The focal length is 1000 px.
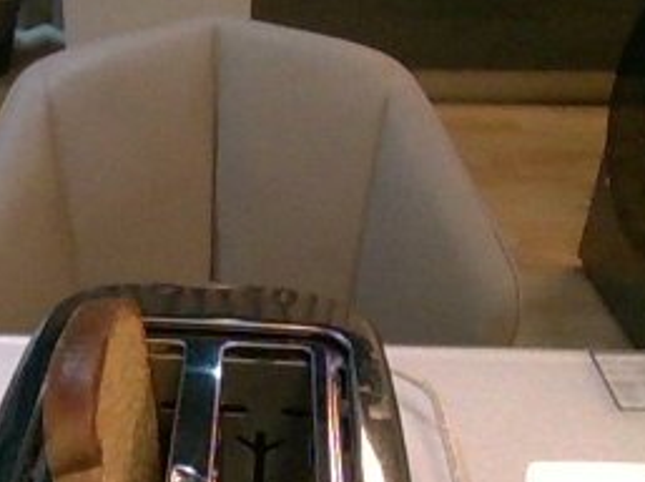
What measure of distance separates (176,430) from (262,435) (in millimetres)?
84

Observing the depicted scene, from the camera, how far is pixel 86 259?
2.902 ft

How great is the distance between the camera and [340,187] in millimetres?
927

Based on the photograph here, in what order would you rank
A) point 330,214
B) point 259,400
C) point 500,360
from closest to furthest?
point 259,400, point 500,360, point 330,214

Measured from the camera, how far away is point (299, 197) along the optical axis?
3.055 ft

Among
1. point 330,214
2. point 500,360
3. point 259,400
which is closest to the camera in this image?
point 259,400

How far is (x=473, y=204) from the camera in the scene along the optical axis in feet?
2.938

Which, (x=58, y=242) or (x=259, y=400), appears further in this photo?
(x=58, y=242)

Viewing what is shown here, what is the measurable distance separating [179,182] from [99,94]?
0.108 meters

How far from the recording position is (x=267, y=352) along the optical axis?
42.4cm

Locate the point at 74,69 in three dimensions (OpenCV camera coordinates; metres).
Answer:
(-0.220, -0.153, 0.881)

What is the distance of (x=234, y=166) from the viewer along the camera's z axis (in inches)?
36.87

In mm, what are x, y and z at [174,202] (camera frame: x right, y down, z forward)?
(-137, -36, 922)

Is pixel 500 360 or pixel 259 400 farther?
pixel 500 360

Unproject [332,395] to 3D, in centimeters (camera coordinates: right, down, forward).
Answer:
(0.3, 6.1, 39.7)

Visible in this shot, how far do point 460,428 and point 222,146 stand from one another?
0.369 meters

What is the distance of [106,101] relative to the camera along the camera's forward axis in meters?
0.887

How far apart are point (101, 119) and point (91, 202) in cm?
7.4

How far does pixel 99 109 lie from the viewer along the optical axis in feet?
2.900

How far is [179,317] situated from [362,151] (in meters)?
0.515

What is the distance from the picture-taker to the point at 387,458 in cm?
36.4

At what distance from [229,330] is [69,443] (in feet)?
0.408
